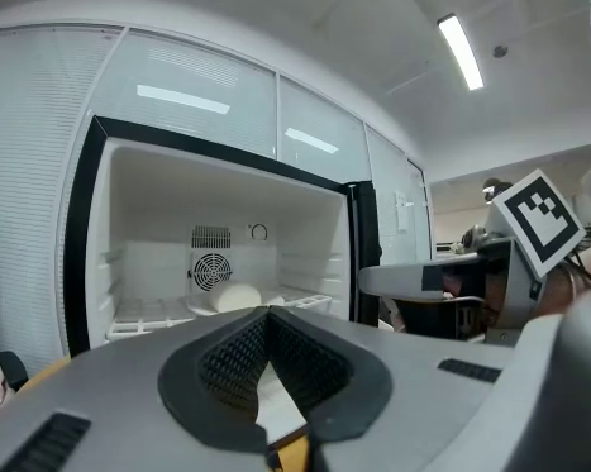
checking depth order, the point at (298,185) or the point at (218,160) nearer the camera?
point at (218,160)
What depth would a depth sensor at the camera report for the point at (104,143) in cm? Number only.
10.7
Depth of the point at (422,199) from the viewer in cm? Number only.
282.9
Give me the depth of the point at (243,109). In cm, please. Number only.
94.7
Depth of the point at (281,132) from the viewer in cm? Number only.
110.5
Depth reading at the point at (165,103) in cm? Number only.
67.0
